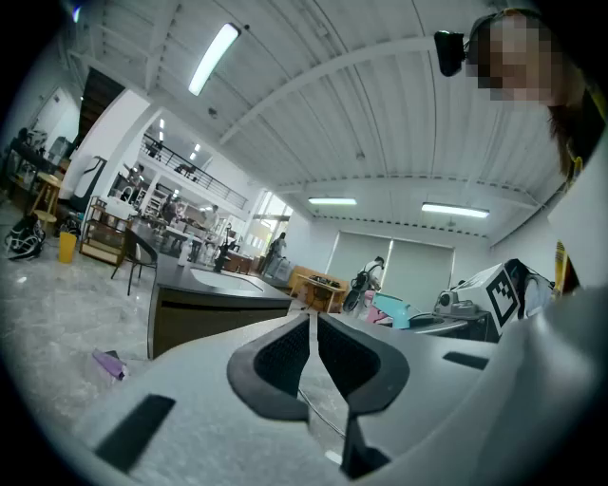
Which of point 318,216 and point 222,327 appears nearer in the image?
point 222,327

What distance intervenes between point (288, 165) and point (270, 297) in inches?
116.49

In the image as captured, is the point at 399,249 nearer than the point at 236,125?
No

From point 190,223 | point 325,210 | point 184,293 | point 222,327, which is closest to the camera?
point 184,293

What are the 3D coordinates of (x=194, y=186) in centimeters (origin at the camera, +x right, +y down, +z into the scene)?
(-628.5, -300.0, 629.9)

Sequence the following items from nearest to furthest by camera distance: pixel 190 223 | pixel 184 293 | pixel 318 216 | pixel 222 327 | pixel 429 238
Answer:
pixel 184 293 → pixel 222 327 → pixel 190 223 → pixel 429 238 → pixel 318 216

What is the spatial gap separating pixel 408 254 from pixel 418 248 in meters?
0.339

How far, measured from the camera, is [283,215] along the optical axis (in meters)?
6.054

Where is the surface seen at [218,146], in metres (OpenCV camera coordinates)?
(-1.950, -2.041, 2.450)

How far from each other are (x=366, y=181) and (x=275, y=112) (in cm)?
196.4

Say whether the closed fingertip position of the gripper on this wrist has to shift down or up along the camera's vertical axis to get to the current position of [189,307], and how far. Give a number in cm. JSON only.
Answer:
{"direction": "down", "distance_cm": 22.2}

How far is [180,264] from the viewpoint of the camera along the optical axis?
64.7 cm

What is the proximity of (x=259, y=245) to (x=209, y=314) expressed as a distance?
229.00 inches

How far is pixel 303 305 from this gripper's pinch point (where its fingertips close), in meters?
4.227

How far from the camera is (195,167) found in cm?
622.4

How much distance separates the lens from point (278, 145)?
2357 mm

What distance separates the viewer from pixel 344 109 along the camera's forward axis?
1.413 m

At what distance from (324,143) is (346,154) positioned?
40.6cm

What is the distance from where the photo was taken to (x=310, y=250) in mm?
5299

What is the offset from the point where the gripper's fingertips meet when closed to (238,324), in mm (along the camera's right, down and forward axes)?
(-390, 392, 555)

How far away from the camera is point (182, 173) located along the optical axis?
19.336 feet

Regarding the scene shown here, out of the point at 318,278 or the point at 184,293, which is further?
the point at 318,278

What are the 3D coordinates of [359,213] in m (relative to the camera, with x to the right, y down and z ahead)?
(1.462, -0.842, 4.075)

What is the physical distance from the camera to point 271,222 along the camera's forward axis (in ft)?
20.780

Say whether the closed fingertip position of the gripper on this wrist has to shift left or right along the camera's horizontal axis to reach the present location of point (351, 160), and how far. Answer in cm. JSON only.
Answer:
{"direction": "right", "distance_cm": 72.6}

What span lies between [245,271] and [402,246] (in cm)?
433.8

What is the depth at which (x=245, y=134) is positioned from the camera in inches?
89.24
